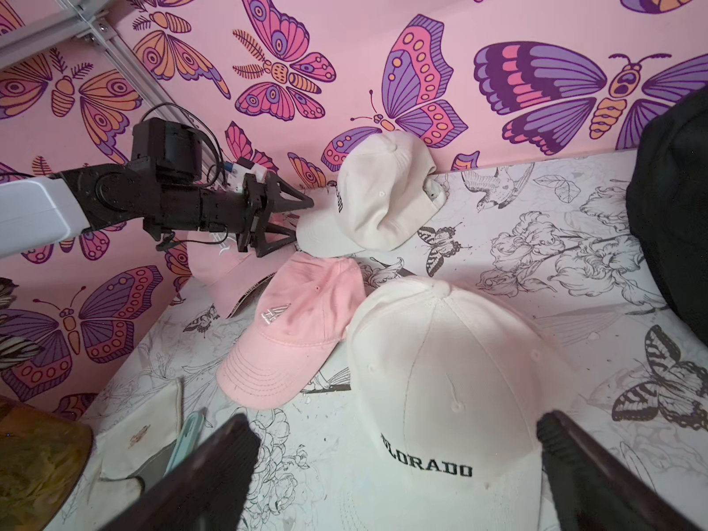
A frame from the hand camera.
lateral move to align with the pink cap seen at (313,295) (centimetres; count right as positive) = -11.1
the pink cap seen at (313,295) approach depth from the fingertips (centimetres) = 26.8
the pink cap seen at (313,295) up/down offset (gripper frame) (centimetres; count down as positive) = 12.6
